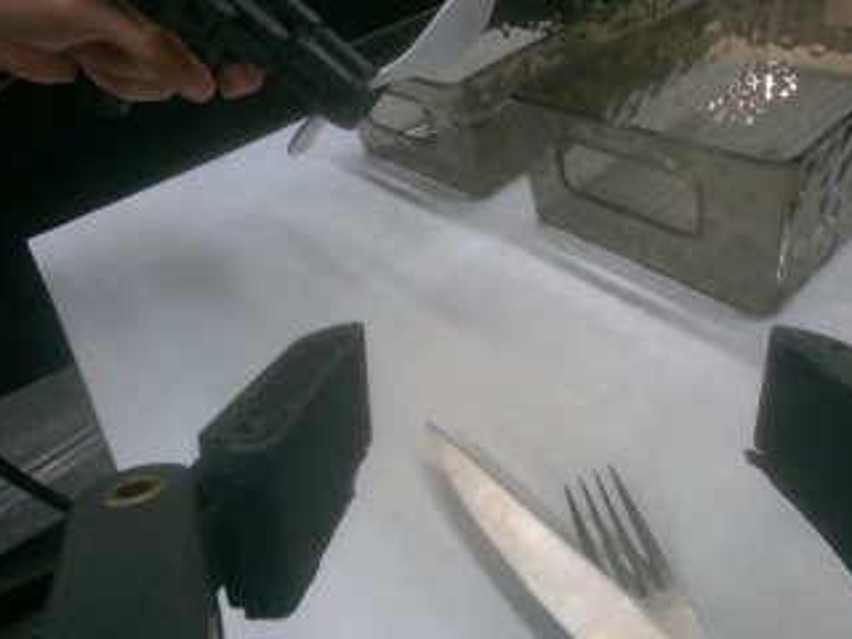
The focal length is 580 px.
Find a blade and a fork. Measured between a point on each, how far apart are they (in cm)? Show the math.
Blade: at (579, 595), depth ≈ 17.1 cm
Fork: at (637, 571), depth ≈ 18.2 cm
Gap in the image plane ≈ 2.0 cm
Depth gap = 18.2 - 17.1 = 1.1 cm
Distance = √(gap in the image plane² + depth gap²) = √(2.0² + 1.1²) = 2.3 cm
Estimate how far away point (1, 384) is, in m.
1.225
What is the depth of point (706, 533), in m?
0.189
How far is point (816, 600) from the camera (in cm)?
16.9
